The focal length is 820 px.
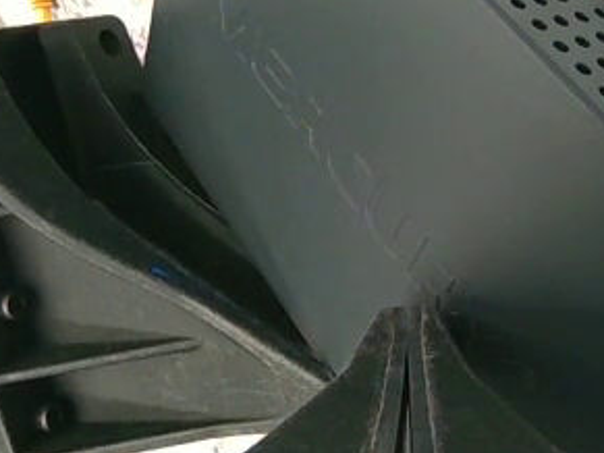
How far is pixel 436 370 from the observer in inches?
4.29

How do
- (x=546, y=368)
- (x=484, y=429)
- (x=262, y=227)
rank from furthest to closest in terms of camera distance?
1. (x=262, y=227)
2. (x=546, y=368)
3. (x=484, y=429)

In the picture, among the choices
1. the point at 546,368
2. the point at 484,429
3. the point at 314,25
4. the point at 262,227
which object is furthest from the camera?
the point at 262,227

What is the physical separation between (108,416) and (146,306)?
0.110 feet

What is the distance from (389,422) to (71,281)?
119mm

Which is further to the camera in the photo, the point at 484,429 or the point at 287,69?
the point at 287,69

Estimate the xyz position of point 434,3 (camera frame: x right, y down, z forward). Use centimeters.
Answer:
(2.1, -3.5, 12.5)

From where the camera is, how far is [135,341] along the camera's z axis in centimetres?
19.4

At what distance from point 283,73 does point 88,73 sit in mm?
71

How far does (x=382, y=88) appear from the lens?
140 mm

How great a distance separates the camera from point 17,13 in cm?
38.1

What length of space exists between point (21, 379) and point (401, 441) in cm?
13.1

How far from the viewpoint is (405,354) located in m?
0.119

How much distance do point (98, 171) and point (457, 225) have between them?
0.351ft

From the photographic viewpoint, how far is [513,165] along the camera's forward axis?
12.0cm

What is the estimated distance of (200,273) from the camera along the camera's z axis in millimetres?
194

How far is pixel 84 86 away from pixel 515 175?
0.131 meters

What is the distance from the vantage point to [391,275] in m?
0.152

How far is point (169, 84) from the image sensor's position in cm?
21.0

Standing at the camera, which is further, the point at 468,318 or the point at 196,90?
the point at 196,90

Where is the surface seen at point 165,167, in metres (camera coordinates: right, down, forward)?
(-0.034, -0.015, 0.215)

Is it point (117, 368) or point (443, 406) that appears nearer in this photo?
point (443, 406)

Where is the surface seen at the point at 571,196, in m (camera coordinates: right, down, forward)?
(0.038, -0.004, 0.112)
